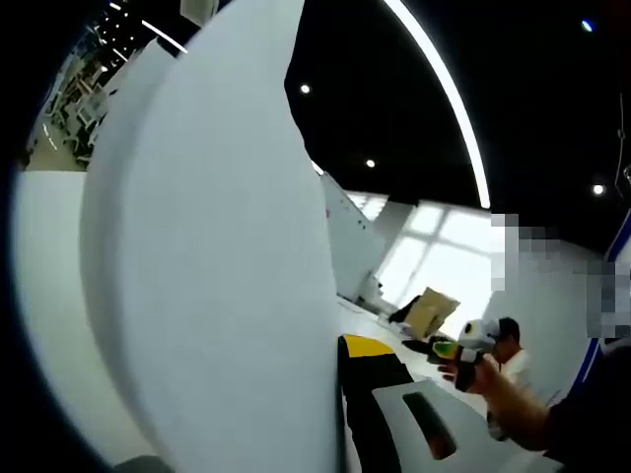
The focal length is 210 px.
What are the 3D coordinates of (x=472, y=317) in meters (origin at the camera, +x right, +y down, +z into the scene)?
(1.617, 0.935, 1.898)

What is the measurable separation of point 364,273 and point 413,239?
1.715 metres

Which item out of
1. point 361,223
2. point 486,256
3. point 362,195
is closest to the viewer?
point 361,223

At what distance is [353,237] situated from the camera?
1.536m

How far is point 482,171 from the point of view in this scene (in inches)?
68.10

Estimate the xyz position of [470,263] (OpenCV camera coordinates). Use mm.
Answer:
(1791, 341, 2287)

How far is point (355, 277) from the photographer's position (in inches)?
65.47

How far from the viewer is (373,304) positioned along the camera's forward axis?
2608 millimetres

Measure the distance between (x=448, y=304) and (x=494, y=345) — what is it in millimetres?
1423

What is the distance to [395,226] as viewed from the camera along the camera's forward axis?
345.2 centimetres

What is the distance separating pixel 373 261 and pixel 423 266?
4.533ft

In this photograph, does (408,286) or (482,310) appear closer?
(482,310)

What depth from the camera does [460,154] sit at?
2238 millimetres

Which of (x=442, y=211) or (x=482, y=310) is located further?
(x=442, y=211)

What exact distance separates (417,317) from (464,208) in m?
2.121

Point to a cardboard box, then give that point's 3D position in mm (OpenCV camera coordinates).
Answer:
(430, 311), at (802, 619, 1523)

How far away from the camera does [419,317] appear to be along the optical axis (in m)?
1.543

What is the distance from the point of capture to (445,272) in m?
2.476
